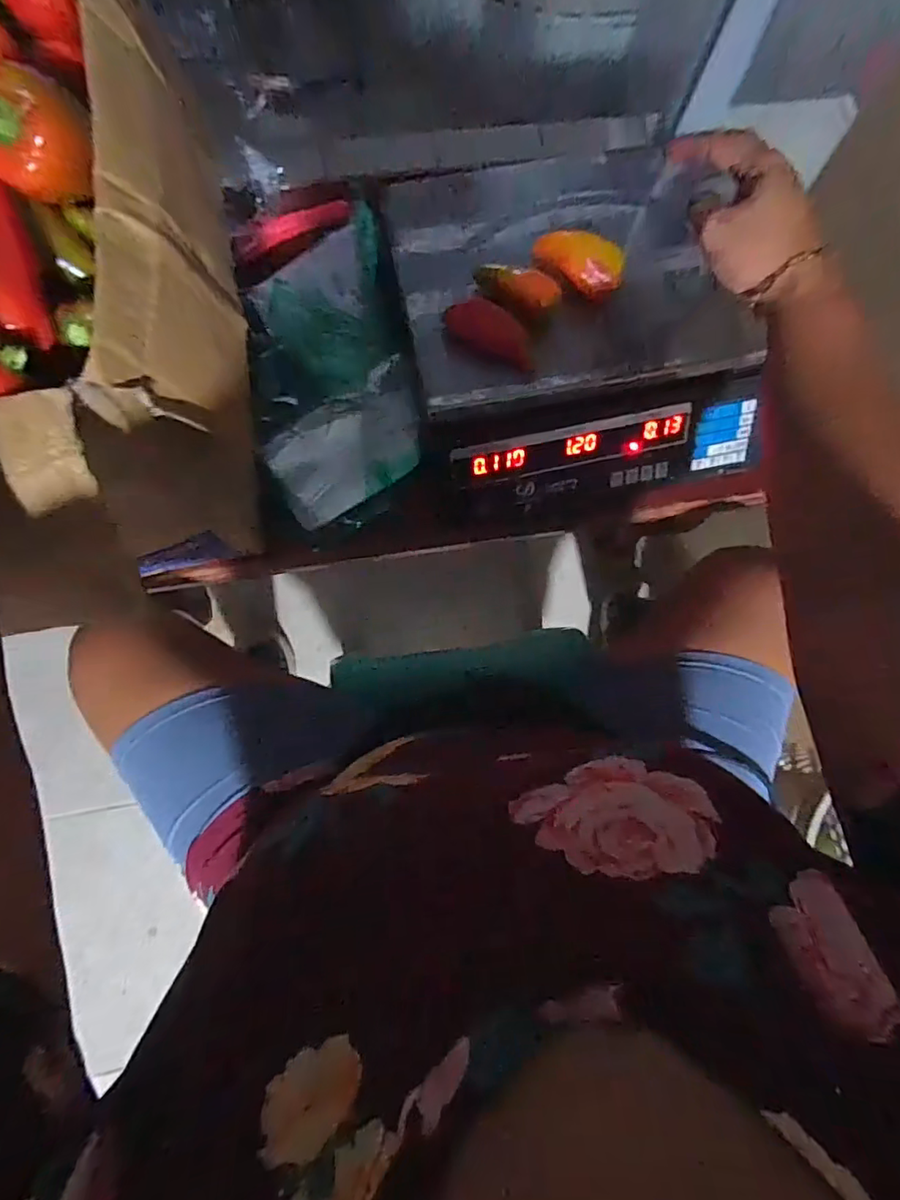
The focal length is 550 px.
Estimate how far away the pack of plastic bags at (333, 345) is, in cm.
57.9
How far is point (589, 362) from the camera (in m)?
0.47
